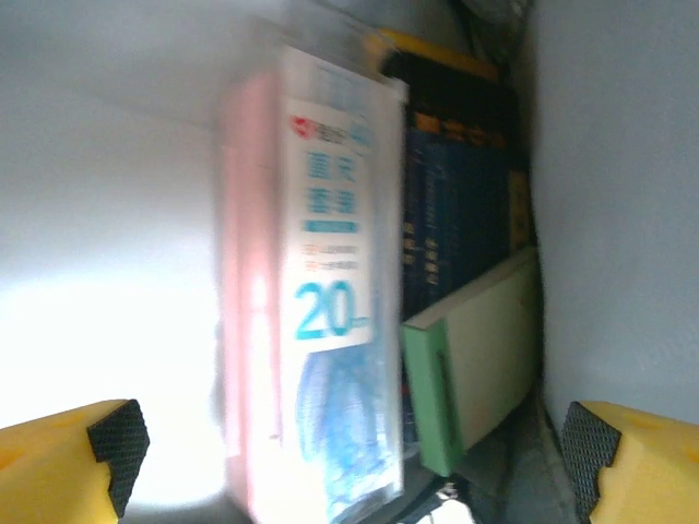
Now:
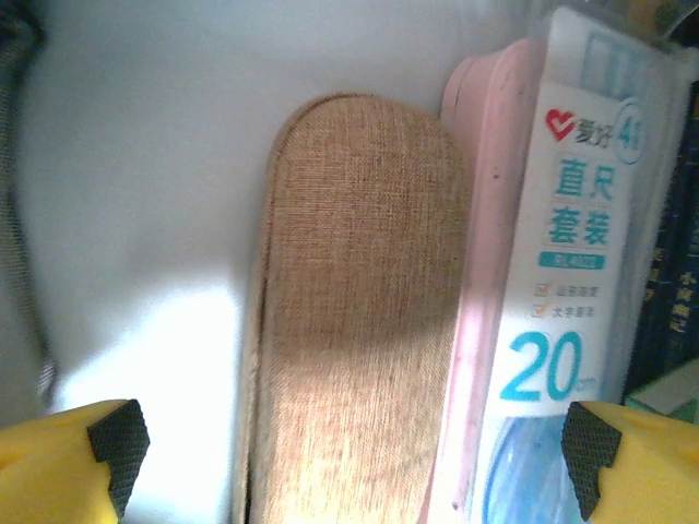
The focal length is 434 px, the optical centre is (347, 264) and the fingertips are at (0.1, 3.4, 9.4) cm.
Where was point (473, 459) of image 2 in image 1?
[281, 394]
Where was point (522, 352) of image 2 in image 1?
[304, 299]
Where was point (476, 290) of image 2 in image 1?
[256, 254]
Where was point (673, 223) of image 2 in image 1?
[415, 206]
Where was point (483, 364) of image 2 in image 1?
[275, 312]
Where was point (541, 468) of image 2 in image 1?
[339, 390]
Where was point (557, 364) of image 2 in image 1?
[333, 306]
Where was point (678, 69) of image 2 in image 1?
[389, 92]
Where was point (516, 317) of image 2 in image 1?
[293, 272]
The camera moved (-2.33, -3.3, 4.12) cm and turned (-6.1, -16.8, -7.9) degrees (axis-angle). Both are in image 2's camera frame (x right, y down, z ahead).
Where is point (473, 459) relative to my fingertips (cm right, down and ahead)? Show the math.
In image 1: (281, 394)
Lens distortion: small
With the camera's turn undone = (281, 394) rotated by (6.1, 16.8, 7.9) degrees = (395, 343)
Parallax in y = 343 - 459 = -116 px
Pixels from centre = 343 - 264 = 79 px
Depth = (focal length × move down - pixels from centre × move ahead) / parallax = (434 × (-3.3) - 79 × 4.12) / (-116) = (-1432.2 - 325.48) / (-116) = -1757.68 / (-116) = 15.2 cm
Right of the camera = (x - centre x) × depth / focal length = (473 - 347) × 15.2 / 434 = 4.4 cm
Down from the camera = (y - centre y) × depth / focal length = (459 - 264) × 15.2 / 434 = 6.8 cm
From the fingertips = (right, down, depth) - fingertips = (4.4, 6.8, 15.2) - (0.1, 3.4, 9.4) = (4.3, 3.4, 5.8) cm
Would the fingertips close on that exact spot? no
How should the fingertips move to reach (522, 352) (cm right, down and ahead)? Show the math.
In image 1: (304, 299)
Lens distortion: small
With the camera's turn undone = (304, 299) rotated by (6.1, 16.8, 7.9) degrees = (431, 255)
Parallax in y = 255 - 352 = -97 px
Pixels from centre = 255 - 264 = -9 px
Depth = (focal length × move down - pixels from centre × move ahead) / parallax = (434 × (-3.3) - (-9) × 4.12) / (-97) = (-1432.2 - (-37.08)) / (-97) = -1395.12 / (-97) = 14.4 cm
Right of the camera = (x - centre x) × depth / focal length = (522 - 347) × 14.4 / 434 = 5.8 cm
Down from the camera = (y - centre y) × depth / focal length = (352 - 264) × 14.4 / 434 = 2.9 cm
From the fingertips = (right, down, depth) - fingertips = (5.8, 2.9, 14.4) - (0.1, 3.4, 9.4) = (5.7, -0.5, 5.0) cm
Would the fingertips close on that exact spot? no
